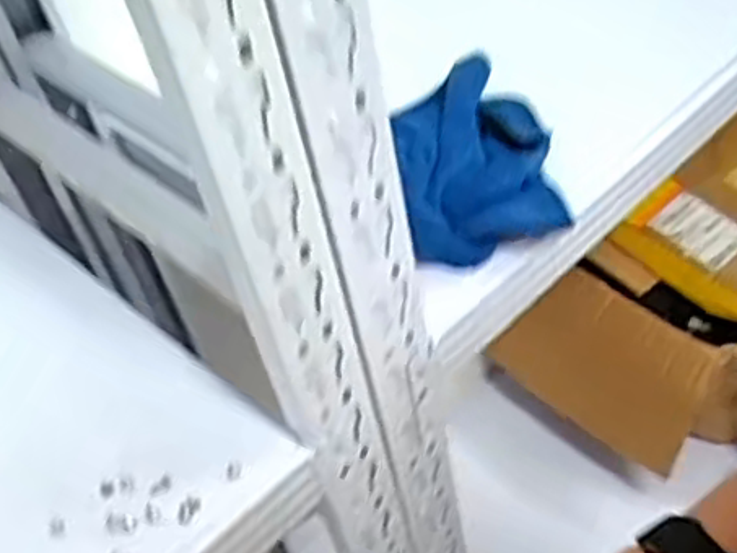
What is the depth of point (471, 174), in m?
0.66
